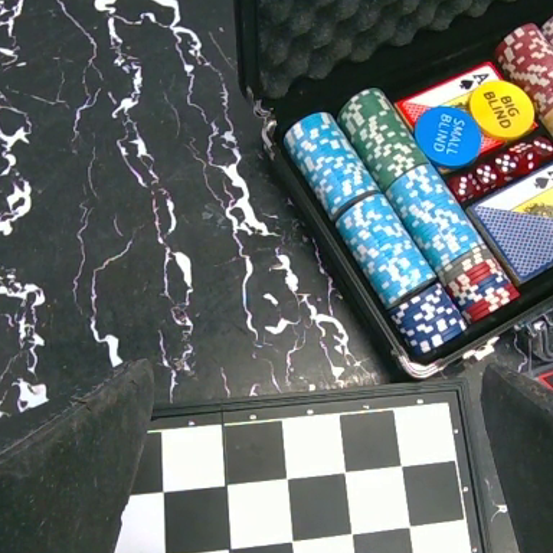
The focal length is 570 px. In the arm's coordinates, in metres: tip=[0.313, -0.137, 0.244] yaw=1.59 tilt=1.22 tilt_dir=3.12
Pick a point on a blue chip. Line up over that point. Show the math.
Blue chip: pixel (447, 134)
Going straight down, the gripper lands at: (276, 450)
Gap right in the image ≈ 0.115 m
Gap up in the image ≈ 0.223 m
Image right, in the arm's axes = (cos(yaw), sin(yaw)) = (cos(1.59), sin(1.59)) = (-0.019, 1.000)
Image up, in the arm's axes = (-sin(yaw), cos(yaw)) = (-1.000, -0.019)
Move = gap right · image right + gap up · image up = 0.115 · (-0.019, 1.000) + 0.223 · (-1.000, -0.019) = (-0.225, 0.111) m
Target = tip + move = (0.313, -0.137) + (-0.225, 0.111) = (0.088, -0.026) m
Length of the move = √((-0.225)² + 0.111²) = 0.251 m
Lined up before moving (within 0.02 m)? 0.251 ≥ 0.02, so no
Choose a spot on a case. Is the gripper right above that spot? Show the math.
Case: pixel (329, 29)
Going straight down, the gripper lands at: (276, 450)
Gap right in the image ≈ 0.022 m
Gap up in the image ≈ 0.259 m
Image right, in the arm's axes = (cos(yaw), sin(yaw)) = (cos(1.59), sin(1.59)) = (-0.019, 1.000)
Image up, in the arm's axes = (-sin(yaw), cos(yaw)) = (-1.000, -0.019)
Move = gap right · image right + gap up · image up = 0.022 · (-0.019, 1.000) + 0.259 · (-1.000, -0.019) = (-0.259, 0.017) m
Target = tip + move = (0.313, -0.137) + (-0.259, 0.017) = (0.054, -0.120) m
Length of the move = √((-0.259)² + 0.017²) = 0.260 m
Lined up (within 0.02 m)? 0.260 ≥ 0.02, so no
